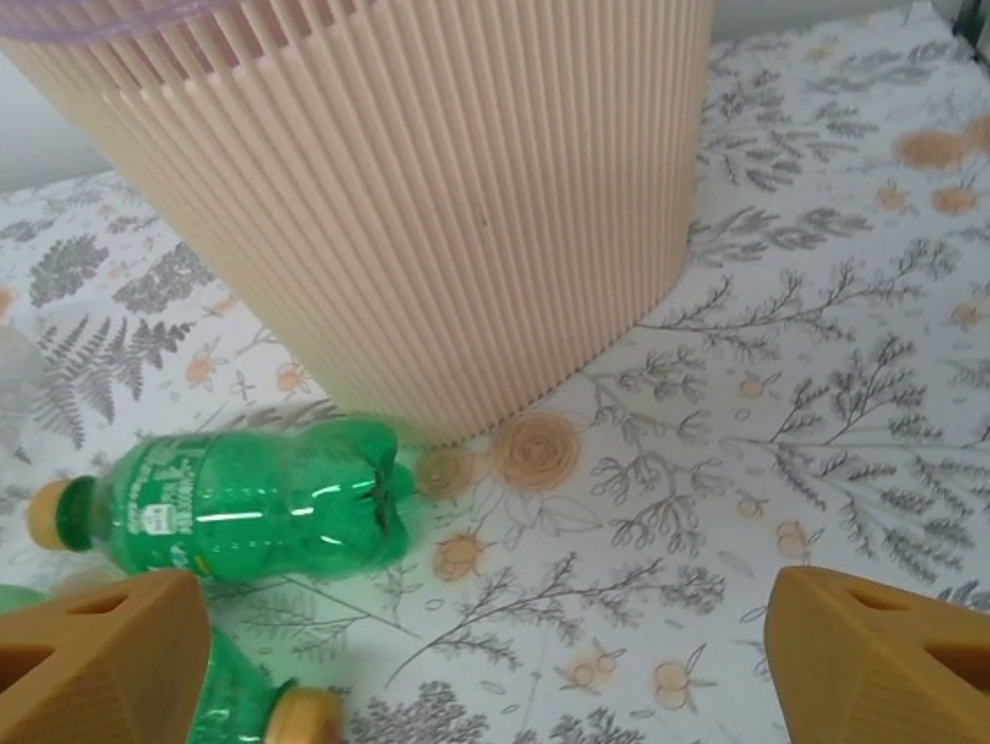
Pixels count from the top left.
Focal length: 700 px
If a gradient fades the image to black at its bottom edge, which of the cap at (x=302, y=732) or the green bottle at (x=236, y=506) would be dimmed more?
The cap.

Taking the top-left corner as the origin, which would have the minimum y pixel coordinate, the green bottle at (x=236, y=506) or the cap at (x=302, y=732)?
The green bottle.

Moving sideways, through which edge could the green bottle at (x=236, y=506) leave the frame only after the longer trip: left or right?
Right.

